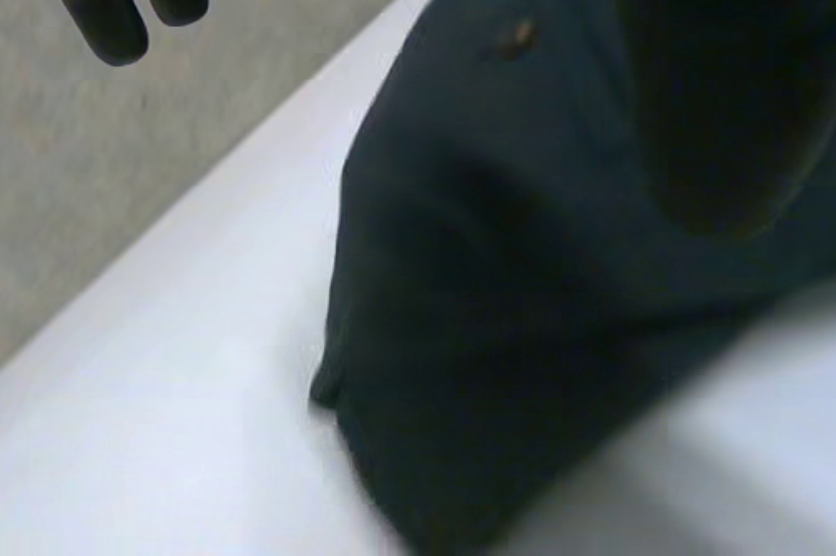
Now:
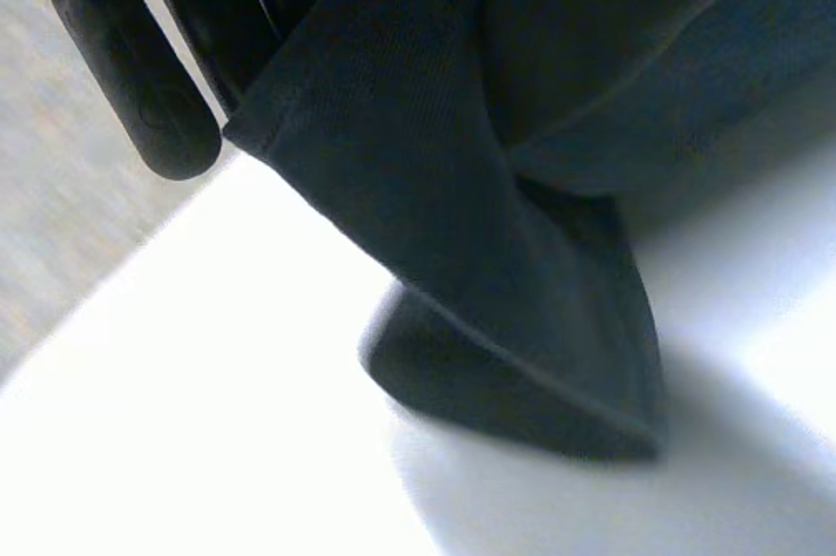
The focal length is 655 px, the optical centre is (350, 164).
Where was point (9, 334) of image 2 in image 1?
out of view
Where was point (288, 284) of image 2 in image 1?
[276, 284]
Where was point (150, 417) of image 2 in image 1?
[141, 413]
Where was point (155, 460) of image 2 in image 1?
[150, 451]
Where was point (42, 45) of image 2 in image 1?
[24, 57]
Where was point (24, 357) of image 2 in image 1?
out of view
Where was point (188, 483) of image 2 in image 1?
[188, 468]
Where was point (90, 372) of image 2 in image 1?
[71, 376]
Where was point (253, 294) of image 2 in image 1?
[240, 295]
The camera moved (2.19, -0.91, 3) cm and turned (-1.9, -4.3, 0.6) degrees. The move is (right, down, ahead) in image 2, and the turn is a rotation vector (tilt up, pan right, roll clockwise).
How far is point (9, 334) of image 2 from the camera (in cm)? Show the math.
Same point in image 1: out of view, so can't triangulate
Estimated depth ≈ 64.3 cm
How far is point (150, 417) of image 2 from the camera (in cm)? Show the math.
Same point in image 1: (141, 413)
Lens distortion: small
With the camera's turn undone = (141, 413) rotated by (1.9, 4.3, -0.6) degrees = (199, 386)
Disparity in x = 199 - 150 = 49 px
Pixels from centre = 199 - 350 = -151 px
Depth = (focal length × move right - pixels from centre × move ahead) / disparity = (655 × 2.19 - (-151) × 3) / 49 = (1434.45 - (-453)) / 49 = 1887.45 / 49 = 38.5 cm
